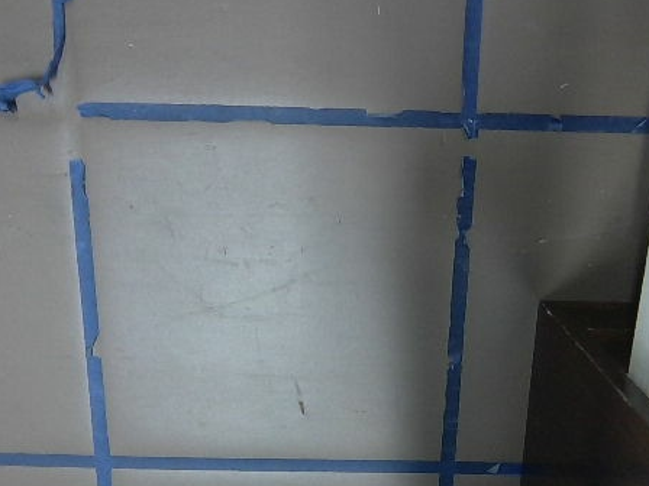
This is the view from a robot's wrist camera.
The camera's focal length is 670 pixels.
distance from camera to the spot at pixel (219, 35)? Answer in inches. 15.9 inches, roughly.
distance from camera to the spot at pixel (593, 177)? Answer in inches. 16.1 inches, roughly.
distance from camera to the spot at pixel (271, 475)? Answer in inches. 18.4 inches, roughly.
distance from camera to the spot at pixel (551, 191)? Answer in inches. 16.3 inches, roughly.
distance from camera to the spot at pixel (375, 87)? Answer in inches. 16.0 inches, roughly.
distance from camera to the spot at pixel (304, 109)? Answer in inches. 16.2 inches, roughly.
